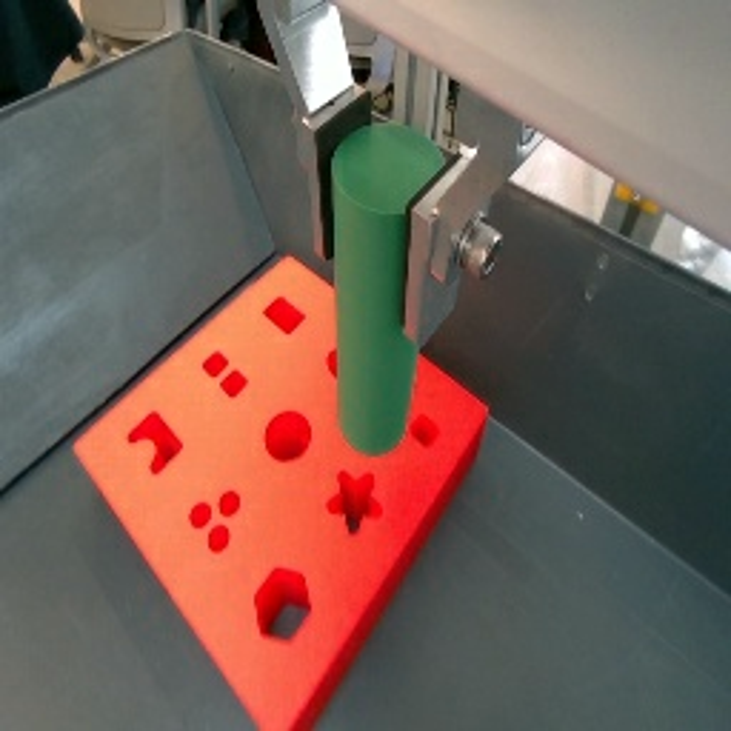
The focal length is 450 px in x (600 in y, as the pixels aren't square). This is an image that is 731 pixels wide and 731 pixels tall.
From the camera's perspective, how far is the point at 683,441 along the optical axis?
31.2 cm

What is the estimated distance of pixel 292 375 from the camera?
14.46 inches

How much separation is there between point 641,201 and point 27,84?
80.6cm

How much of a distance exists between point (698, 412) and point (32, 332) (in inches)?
20.71

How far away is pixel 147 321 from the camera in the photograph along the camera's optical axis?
437 mm

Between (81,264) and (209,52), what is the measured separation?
0.723ft

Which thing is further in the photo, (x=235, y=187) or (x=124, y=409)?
(x=235, y=187)

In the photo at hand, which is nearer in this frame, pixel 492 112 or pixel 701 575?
pixel 492 112

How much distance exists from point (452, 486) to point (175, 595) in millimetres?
206

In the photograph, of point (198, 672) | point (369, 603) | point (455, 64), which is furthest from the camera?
point (198, 672)

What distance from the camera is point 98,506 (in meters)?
0.36

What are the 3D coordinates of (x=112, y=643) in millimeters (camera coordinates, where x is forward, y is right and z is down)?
(309, -171, 147)

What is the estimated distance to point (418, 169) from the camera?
123 millimetres

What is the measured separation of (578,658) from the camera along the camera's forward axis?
304 millimetres

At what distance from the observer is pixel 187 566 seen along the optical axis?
28.6 cm

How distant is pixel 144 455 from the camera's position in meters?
0.33

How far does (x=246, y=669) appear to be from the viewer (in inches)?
10.05

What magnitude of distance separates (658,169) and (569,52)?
0.059 ft

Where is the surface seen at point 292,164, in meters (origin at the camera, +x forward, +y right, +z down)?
(0.455, -0.066, -0.155)

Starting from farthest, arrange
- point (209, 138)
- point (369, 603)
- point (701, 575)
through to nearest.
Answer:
point (209, 138) → point (701, 575) → point (369, 603)

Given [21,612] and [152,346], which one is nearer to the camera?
[21,612]

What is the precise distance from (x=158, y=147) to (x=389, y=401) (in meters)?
0.41

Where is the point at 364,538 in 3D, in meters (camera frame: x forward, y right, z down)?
(0.296, 0.005, 0.086)
